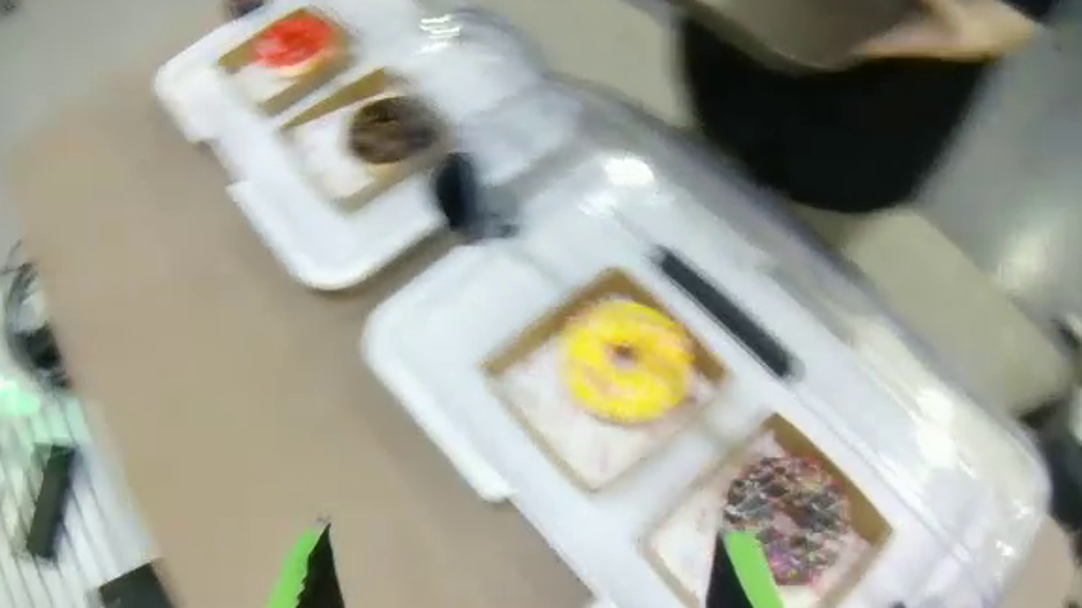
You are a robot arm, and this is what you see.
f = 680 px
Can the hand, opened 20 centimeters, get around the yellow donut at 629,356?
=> yes
